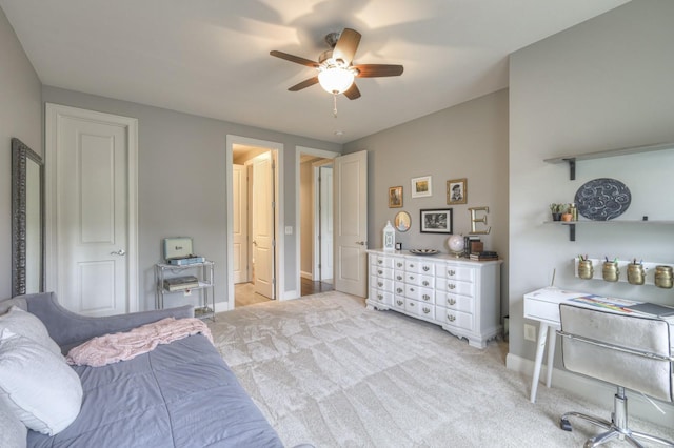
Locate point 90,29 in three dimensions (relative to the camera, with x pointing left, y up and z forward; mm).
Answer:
(1779, 1400, 2129)

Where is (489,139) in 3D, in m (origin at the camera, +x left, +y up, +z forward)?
(-1.68, 0.94, 3.27)

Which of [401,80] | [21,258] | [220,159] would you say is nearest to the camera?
[21,258]

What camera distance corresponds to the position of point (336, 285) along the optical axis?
518 centimetres

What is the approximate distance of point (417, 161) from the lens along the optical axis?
4047 mm

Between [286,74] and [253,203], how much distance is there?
2806 mm

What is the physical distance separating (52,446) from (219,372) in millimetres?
632

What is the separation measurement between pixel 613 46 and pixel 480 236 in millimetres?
1938

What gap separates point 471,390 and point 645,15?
2731mm

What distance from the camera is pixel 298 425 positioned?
181 centimetres

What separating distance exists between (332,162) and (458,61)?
3.30 metres

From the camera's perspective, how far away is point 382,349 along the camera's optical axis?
9.29 ft

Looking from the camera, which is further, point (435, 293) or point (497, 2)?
point (435, 293)

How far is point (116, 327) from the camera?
79.7 inches

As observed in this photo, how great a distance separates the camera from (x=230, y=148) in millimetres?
4121

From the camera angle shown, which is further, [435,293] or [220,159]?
[220,159]

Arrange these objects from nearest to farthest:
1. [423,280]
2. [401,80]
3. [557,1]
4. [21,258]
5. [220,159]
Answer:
[557,1] < [21,258] < [401,80] < [423,280] < [220,159]

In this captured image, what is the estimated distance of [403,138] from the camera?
4.22m

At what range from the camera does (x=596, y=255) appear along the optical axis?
6.80ft

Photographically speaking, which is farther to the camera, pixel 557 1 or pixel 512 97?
pixel 512 97

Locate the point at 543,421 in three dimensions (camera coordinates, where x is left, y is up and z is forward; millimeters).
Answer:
(-1288, -1229, 1839)

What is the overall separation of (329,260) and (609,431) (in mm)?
5006

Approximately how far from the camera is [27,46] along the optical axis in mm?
2316
